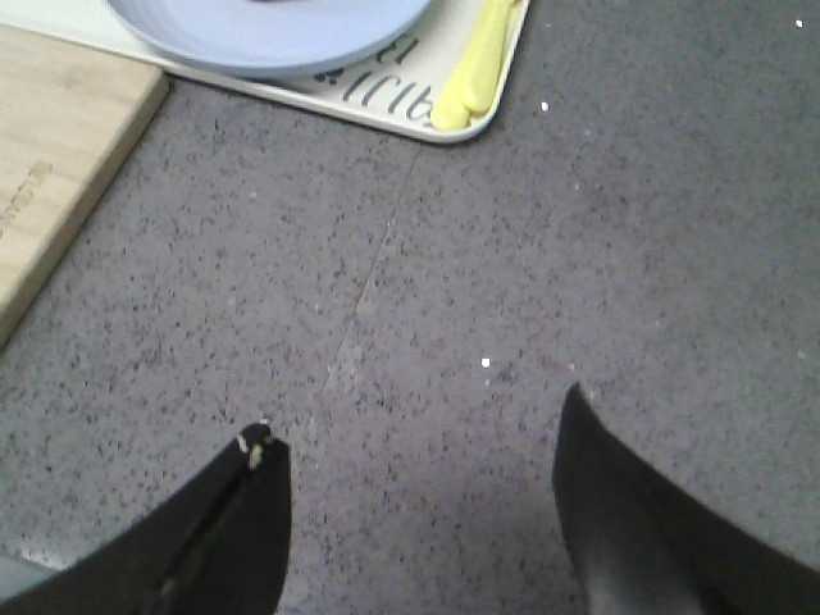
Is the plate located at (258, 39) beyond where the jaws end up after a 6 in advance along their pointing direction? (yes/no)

yes

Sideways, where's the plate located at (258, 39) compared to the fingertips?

3.9 in left

